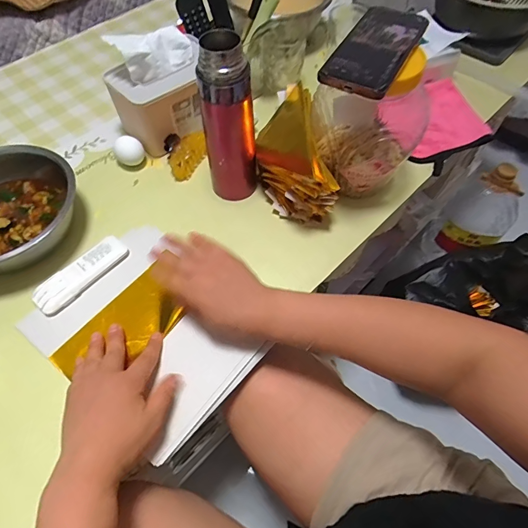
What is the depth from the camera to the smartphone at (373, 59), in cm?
42.9
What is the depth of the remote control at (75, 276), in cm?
49.2
